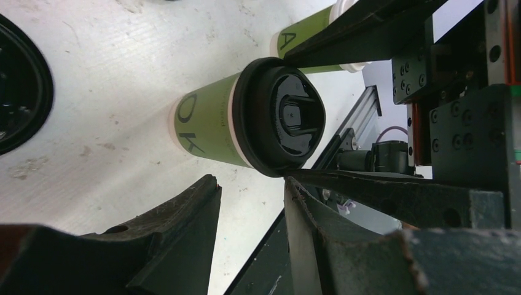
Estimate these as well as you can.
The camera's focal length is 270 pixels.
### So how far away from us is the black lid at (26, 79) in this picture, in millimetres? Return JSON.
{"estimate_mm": 161}

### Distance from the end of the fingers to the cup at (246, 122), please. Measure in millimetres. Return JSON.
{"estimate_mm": 43}

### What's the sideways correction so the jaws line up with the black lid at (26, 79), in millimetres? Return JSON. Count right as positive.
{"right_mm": -139}

